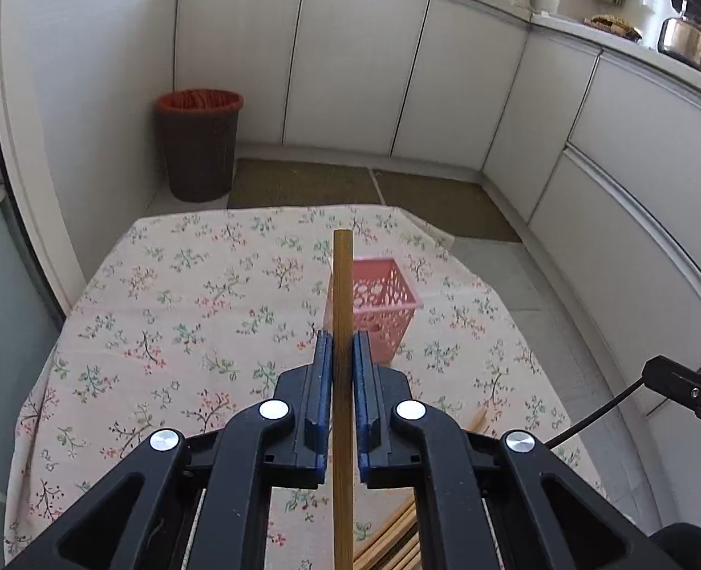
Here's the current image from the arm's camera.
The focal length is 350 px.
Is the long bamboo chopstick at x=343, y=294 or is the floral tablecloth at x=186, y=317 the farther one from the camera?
floral tablecloth

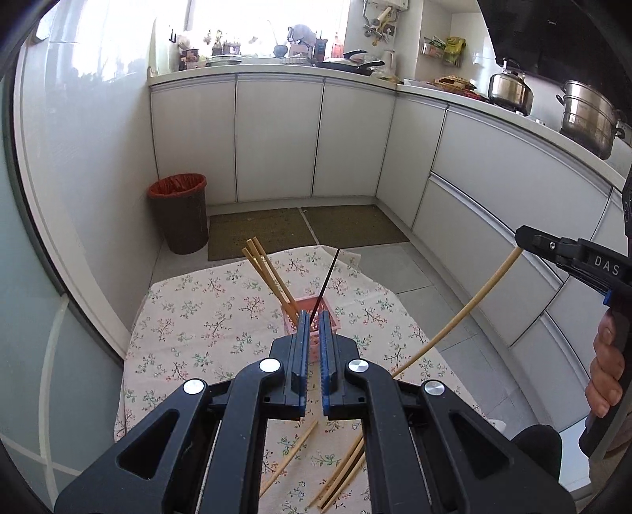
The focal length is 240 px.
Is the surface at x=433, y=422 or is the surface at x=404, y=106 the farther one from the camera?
surface at x=404, y=106

